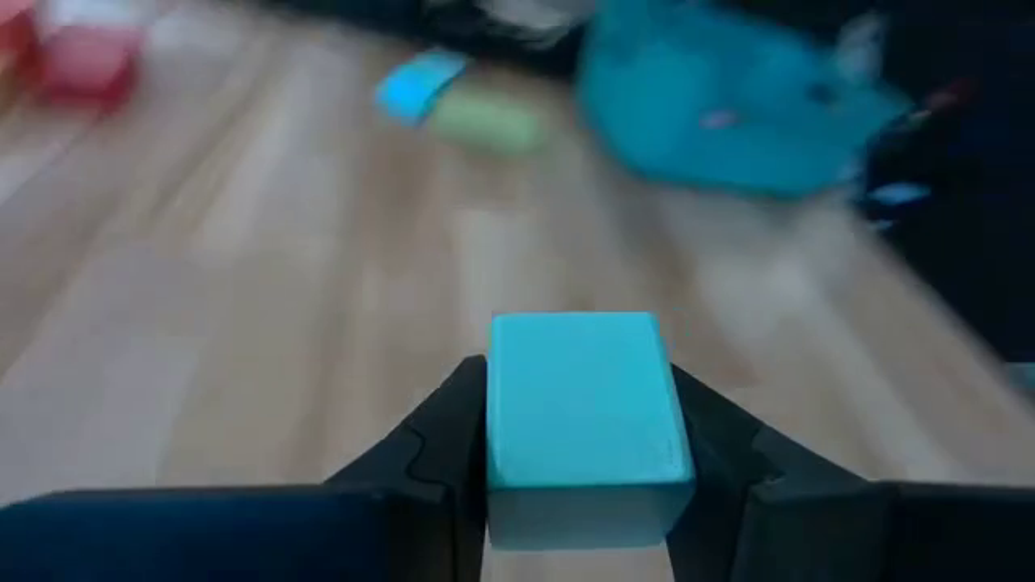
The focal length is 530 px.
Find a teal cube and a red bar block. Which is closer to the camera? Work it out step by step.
Teal cube: pixel (587, 447), depth: about 7.3 cm
Red bar block: pixel (84, 78), depth: about 23.5 cm
Depths: 7.3 < 23.5
Answer: teal cube
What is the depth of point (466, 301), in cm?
21.0
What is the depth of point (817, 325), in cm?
27.5
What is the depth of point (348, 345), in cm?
17.8
